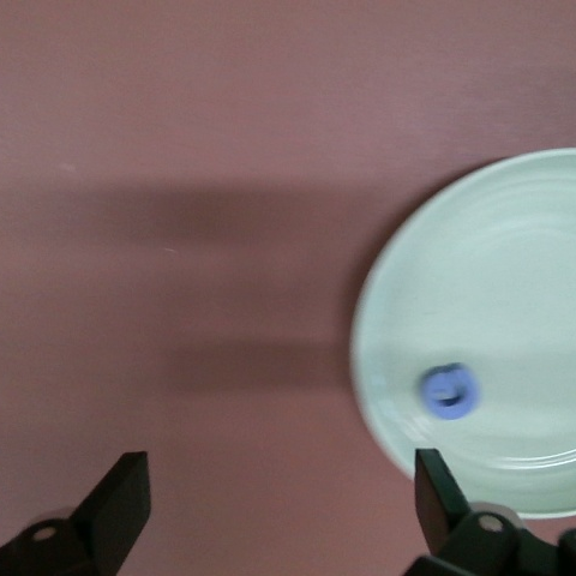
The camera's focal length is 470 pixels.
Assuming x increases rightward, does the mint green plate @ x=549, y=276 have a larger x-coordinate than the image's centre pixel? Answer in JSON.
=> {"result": "yes"}
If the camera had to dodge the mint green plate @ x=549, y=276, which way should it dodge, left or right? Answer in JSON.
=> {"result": "left"}
